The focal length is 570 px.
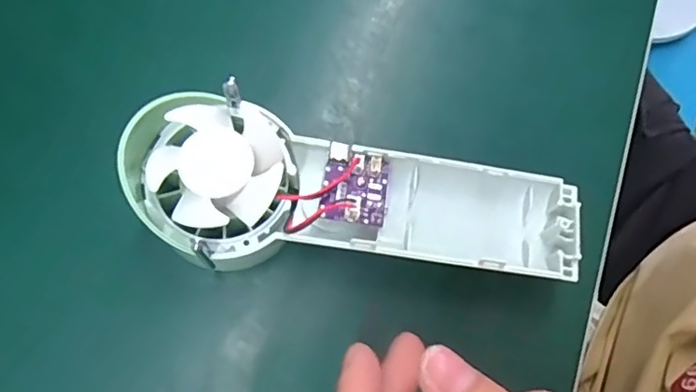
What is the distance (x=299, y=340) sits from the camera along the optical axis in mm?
231

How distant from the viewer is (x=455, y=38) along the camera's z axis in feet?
0.911

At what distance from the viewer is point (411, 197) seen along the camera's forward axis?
230 millimetres

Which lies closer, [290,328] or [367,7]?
[290,328]

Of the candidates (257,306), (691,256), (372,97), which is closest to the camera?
(257,306)

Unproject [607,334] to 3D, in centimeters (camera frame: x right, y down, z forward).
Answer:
(14.9, 7.9, 32.4)

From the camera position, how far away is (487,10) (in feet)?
0.934

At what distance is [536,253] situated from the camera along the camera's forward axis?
0.764 feet

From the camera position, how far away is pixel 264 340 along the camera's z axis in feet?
0.748

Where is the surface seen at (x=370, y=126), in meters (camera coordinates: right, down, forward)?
(0.011, -0.032, 0.261)

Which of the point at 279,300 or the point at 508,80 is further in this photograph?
the point at 508,80

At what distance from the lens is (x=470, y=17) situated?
0.282m

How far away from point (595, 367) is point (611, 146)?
0.134 m

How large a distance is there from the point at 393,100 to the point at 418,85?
1.5 centimetres

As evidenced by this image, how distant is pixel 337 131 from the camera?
0.261m

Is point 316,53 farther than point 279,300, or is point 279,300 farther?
point 316,53

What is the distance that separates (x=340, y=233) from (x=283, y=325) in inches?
1.76

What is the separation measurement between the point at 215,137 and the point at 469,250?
0.109 m

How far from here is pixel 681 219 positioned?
0.375 metres

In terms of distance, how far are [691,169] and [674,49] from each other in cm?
100.4

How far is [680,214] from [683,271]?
0.341ft

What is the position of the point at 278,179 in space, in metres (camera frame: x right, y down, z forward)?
(-0.025, -0.006, 0.201)

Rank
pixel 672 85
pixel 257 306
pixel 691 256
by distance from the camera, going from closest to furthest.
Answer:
pixel 257 306 → pixel 691 256 → pixel 672 85
